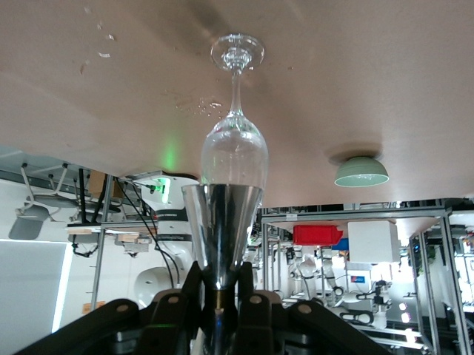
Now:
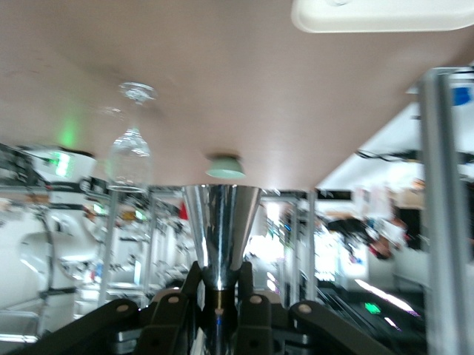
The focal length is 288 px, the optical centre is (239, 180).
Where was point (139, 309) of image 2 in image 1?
on the gripper
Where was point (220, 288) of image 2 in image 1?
moved
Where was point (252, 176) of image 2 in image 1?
[390, 183]
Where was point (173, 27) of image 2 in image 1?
out of view
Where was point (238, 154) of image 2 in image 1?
[376, 150]
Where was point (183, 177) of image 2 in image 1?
[298, 195]
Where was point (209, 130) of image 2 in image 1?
[342, 112]
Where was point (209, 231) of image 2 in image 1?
moved
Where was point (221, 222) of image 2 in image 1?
moved
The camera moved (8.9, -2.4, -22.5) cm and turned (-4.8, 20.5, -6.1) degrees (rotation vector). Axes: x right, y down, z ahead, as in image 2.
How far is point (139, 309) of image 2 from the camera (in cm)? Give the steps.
In image 1: it moves with the camera, so can't triangulate
Depth ≈ 11.5 cm
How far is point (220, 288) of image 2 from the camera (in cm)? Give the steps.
In image 1: it moved, so can't triangulate
Depth ≈ 12.8 cm
